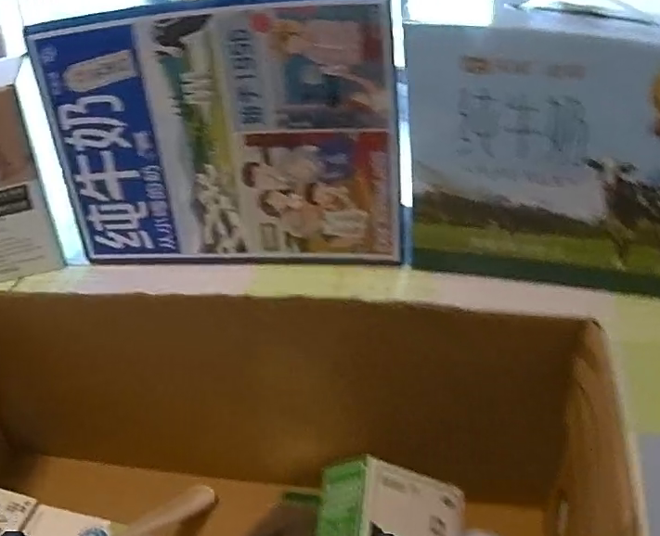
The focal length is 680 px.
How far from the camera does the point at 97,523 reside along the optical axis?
1.051ft

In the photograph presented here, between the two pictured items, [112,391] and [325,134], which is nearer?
[112,391]

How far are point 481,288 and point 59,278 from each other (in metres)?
0.35

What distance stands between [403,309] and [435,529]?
0.09 m

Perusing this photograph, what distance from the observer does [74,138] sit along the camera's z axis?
0.52 metres

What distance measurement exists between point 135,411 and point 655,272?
0.39 m

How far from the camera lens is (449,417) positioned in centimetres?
31.8

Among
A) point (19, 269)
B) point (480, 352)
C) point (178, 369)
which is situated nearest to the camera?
point (480, 352)

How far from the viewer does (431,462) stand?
33.7 centimetres

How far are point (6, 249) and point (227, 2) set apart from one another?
0.29m

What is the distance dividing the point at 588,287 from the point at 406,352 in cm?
27.5

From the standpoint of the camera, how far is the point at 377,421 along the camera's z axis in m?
0.33

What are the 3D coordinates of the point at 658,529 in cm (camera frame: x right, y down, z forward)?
(18.5, 13.1, 33.1)

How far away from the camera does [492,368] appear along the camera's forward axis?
0.30 m

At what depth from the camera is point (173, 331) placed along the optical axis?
1.048ft

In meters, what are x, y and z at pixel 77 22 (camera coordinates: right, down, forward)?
(-0.176, -0.187, 0.468)

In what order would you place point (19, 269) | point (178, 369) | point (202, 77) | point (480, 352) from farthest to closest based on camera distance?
1. point (19, 269)
2. point (202, 77)
3. point (178, 369)
4. point (480, 352)

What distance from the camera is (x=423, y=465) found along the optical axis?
0.34m

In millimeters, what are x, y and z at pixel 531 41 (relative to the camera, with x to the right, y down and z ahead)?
(138, -153, 437)

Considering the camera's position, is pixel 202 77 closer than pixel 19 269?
Yes

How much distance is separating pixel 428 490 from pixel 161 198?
359 millimetres

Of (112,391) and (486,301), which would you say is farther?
(486,301)

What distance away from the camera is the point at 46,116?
1.682ft
